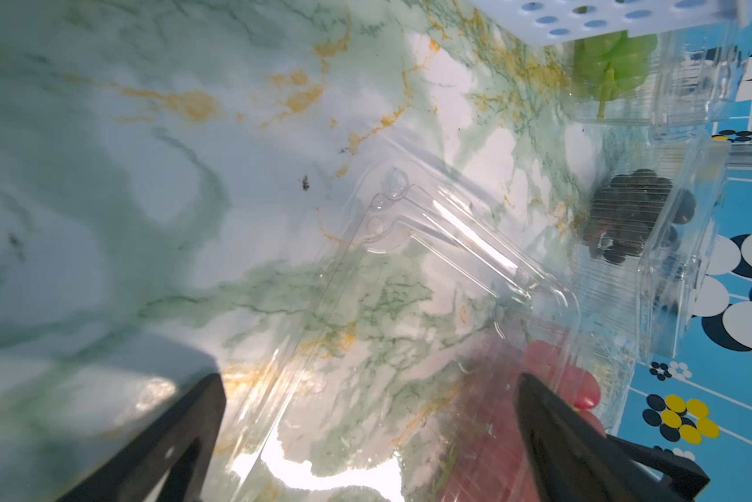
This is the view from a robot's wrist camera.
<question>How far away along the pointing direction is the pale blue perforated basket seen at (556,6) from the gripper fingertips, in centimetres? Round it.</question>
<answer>9</answer>
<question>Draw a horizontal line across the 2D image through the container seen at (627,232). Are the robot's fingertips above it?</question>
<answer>no</answer>
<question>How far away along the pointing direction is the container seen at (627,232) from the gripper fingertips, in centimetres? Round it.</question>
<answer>16</answer>
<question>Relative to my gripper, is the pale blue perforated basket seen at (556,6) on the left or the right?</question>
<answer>right</answer>
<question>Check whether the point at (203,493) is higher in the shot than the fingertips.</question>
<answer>no</answer>
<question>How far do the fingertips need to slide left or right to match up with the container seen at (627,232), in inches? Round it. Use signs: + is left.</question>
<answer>-9</answer>
